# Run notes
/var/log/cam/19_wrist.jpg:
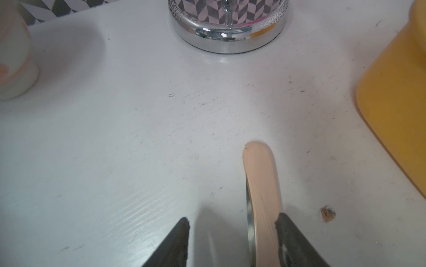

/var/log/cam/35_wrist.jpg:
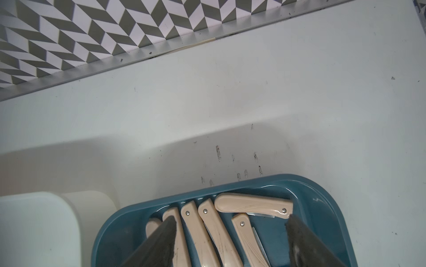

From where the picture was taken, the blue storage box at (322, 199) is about 5.5 in away.
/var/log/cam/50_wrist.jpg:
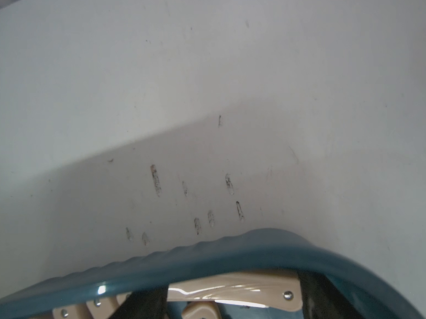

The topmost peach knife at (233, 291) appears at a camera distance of 4.1 in.
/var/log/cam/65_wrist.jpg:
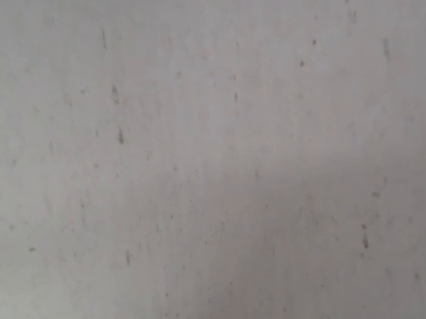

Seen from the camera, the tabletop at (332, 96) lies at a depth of 3.7 in.
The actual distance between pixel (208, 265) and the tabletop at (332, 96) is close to 1.7 in.
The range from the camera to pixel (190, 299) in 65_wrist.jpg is 3.5 in.
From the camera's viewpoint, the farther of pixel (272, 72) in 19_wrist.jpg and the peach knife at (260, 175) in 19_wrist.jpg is pixel (272, 72) in 19_wrist.jpg.
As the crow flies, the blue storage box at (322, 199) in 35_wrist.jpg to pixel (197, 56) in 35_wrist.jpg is 9.5 in.
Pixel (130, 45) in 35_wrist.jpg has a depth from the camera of 10.2 in.
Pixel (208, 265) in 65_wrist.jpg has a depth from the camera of 3.5 in.
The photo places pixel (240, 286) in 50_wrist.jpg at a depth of 4.0 in.
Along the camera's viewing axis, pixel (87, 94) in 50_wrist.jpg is 5.8 in out.
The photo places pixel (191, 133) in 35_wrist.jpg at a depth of 8.8 in.
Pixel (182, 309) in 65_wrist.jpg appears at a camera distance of 3.5 in.
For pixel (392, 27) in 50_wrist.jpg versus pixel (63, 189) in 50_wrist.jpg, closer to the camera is pixel (392, 27) in 50_wrist.jpg.
